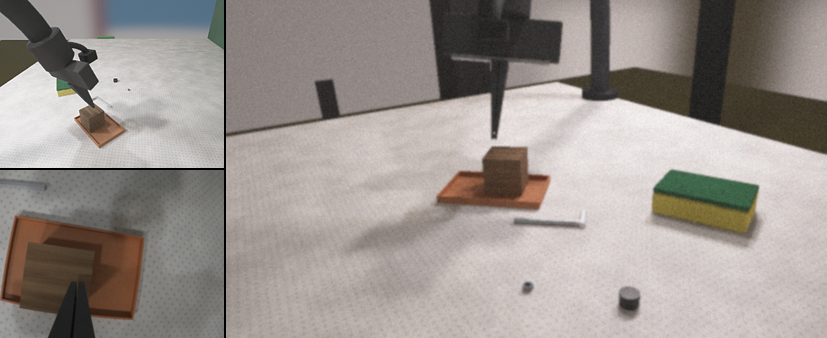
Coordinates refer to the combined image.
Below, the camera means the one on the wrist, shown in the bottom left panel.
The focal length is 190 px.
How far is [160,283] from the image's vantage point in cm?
22.2

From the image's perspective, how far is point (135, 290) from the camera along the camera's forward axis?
20.6 cm

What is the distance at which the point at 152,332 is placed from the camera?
0.709 ft

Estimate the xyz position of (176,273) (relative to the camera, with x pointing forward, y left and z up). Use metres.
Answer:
(0.229, -0.080, -0.025)

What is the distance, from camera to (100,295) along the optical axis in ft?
0.661

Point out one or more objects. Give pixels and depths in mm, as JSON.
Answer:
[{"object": "tray", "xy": [107, 267], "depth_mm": 205}, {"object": "block", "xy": [53, 275], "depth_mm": 141}, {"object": "hex key", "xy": [4, 185], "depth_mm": 181}]

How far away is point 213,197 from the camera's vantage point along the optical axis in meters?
0.255

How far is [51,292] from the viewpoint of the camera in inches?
5.49

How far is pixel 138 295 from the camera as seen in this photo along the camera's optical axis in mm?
215

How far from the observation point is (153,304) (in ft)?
0.717

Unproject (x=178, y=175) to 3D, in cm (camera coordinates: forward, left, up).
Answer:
(24.2, -9.5, 10.5)
